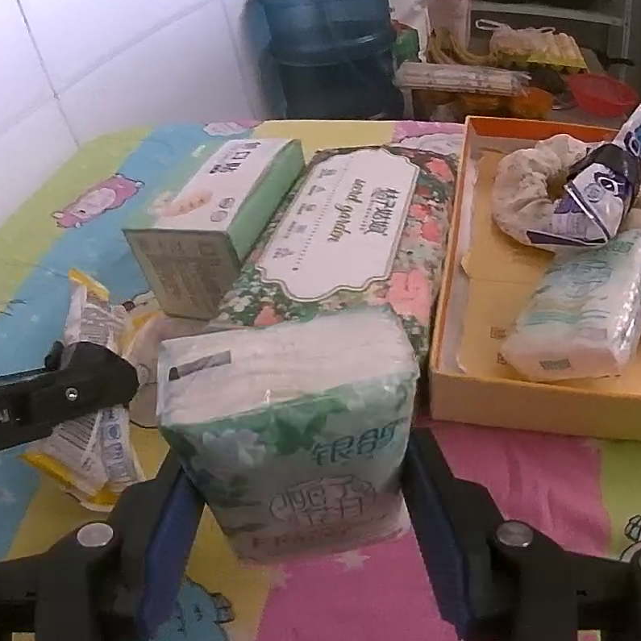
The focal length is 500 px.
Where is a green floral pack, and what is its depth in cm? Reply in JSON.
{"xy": [360, 234], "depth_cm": 20.8}
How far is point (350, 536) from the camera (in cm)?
12.1
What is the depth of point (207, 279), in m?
0.24
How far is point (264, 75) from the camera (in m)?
0.96
